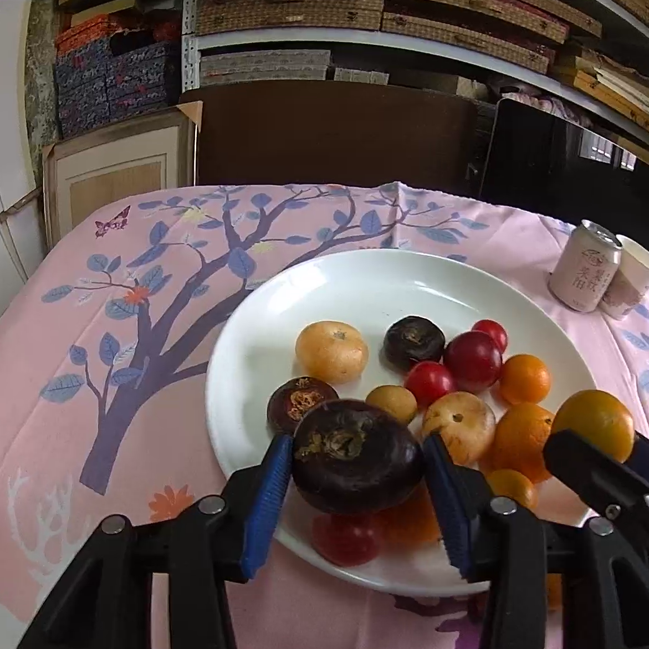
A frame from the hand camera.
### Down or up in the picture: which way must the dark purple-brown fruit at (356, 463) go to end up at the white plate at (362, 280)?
up

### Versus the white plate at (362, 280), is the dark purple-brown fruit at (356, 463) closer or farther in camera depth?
closer

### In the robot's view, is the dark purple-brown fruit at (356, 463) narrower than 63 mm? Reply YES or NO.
YES

